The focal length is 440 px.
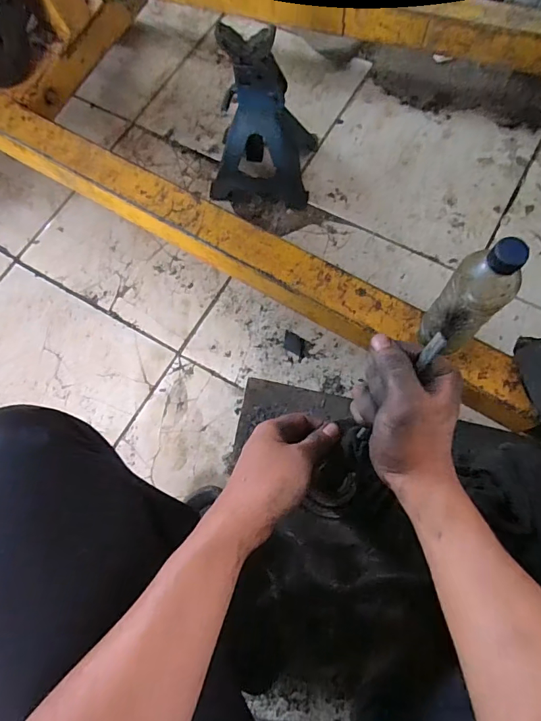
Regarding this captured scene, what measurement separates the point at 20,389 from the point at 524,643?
2.618 feet

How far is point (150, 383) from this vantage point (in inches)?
30.88

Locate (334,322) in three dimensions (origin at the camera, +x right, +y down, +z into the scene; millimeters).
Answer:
(95, -56, 655)

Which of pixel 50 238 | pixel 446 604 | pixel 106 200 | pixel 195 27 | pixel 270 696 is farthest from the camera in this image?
pixel 195 27

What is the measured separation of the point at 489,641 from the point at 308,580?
197mm

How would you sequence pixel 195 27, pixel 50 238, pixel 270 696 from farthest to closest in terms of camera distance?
pixel 195 27, pixel 50 238, pixel 270 696

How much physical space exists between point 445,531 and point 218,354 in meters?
0.553

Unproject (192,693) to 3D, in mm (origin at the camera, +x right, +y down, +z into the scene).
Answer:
(-53, 227, 301)

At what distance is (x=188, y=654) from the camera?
30.1cm

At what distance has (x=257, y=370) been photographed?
0.786 metres

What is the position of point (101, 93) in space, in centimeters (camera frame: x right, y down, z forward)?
(-36.2, -57.1, 94.2)

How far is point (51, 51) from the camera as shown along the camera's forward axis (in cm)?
77.1

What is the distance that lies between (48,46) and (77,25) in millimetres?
68

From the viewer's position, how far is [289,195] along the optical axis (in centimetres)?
88.4

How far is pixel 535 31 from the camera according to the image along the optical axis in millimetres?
765

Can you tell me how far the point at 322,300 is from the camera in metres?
0.648

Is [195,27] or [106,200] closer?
[106,200]

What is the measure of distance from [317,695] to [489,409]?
468mm

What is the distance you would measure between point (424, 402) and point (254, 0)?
938 millimetres

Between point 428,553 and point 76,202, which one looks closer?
point 428,553

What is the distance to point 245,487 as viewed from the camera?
34.7cm

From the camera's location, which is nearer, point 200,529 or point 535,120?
point 200,529

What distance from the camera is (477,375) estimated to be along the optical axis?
0.599 m
